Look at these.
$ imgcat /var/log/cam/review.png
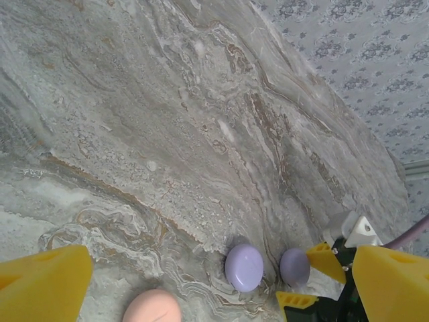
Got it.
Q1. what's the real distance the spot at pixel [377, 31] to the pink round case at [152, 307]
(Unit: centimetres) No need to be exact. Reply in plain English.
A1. Straight-line distance, the spot at pixel [377, 31] to the pink round case at [152, 307]: 55cm.

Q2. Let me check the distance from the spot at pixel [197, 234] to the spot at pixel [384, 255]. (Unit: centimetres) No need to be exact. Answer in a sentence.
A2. The straight-line distance between the spot at pixel [197, 234] and the spot at pixel [384, 255] is 21cm.

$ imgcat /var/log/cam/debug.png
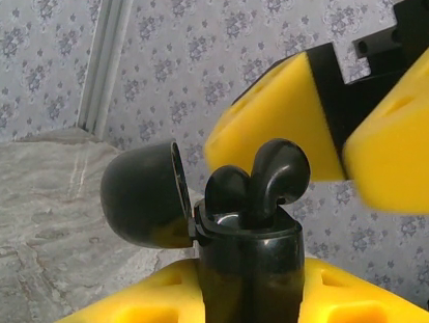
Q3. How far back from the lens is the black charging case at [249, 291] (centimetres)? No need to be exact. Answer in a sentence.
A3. Judging by eye, the black charging case at [249, 291] is 8cm from the camera.

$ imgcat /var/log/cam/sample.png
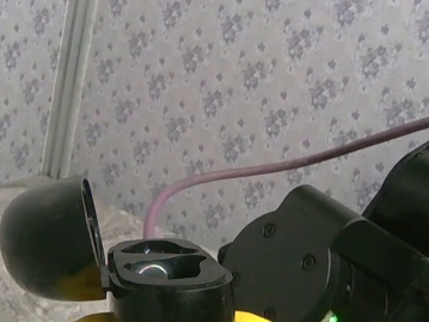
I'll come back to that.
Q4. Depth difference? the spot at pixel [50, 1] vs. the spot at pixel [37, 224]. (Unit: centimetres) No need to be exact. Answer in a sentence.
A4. Taking the spot at pixel [37, 224] as the reference, the spot at pixel [50, 1] is farther away by 76cm.

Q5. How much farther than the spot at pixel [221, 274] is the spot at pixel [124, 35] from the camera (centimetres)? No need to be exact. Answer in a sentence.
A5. Along the optical axis, the spot at pixel [124, 35] is offset behind the spot at pixel [221, 274] by 80cm.

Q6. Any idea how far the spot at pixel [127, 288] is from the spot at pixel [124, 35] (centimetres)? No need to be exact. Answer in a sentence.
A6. From the spot at pixel [127, 288] to the spot at pixel [124, 35] it is 86cm.

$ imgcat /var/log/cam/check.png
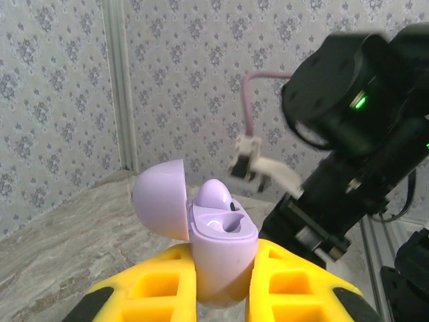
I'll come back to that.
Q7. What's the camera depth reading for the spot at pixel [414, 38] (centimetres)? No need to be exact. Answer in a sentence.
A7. The estimated depth of the spot at pixel [414, 38] from the camera is 20cm.

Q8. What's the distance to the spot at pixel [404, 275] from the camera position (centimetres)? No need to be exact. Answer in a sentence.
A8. Looking through the camera, the spot at pixel [404, 275] is about 37cm away.

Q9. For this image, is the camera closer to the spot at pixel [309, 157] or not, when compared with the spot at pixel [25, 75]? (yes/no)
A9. no

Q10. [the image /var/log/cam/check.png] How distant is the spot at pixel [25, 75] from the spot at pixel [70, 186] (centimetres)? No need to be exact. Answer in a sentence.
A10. distance from the spot at pixel [70, 186] to the spot at pixel [25, 75] is roughly 30cm

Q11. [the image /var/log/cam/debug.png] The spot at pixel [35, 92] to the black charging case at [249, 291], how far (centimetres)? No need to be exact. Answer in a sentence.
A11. distance from the spot at pixel [35, 92] to the black charging case at [249, 291] is roughly 75cm

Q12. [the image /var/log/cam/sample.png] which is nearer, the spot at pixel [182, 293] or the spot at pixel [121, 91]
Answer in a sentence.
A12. In the depth comparison of the spot at pixel [182, 293] and the spot at pixel [121, 91], the closer one is the spot at pixel [182, 293].

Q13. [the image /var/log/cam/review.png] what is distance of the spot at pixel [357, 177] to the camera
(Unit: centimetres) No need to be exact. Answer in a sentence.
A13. The distance between the camera and the spot at pixel [357, 177] comes out to 56cm.

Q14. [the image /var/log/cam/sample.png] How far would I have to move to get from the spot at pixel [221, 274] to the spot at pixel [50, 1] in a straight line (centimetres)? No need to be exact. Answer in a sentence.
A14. The spot at pixel [50, 1] lies at a distance from the spot at pixel [221, 274] of about 87cm.

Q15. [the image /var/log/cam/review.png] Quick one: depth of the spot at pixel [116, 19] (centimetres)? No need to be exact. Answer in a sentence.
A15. The range from the camera to the spot at pixel [116, 19] is 27cm.

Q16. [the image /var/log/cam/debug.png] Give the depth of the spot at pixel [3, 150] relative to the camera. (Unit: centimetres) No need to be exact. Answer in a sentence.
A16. The photo places the spot at pixel [3, 150] at a depth of 68cm.

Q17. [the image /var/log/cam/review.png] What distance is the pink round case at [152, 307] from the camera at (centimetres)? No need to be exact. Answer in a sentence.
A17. The pink round case at [152, 307] is at a depth of 21cm.

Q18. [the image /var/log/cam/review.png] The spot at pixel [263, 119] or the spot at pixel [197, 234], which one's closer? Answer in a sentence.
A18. Measured from the camera, the closer of the spot at pixel [197, 234] and the spot at pixel [263, 119] is the spot at pixel [197, 234].

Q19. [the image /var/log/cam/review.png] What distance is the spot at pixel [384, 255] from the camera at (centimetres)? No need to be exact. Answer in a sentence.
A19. The camera sees the spot at pixel [384, 255] at a depth of 8cm.

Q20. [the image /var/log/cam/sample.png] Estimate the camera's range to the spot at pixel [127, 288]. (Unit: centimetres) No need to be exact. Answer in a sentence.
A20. Along the camera's viewing axis, the spot at pixel [127, 288] is 7cm out.

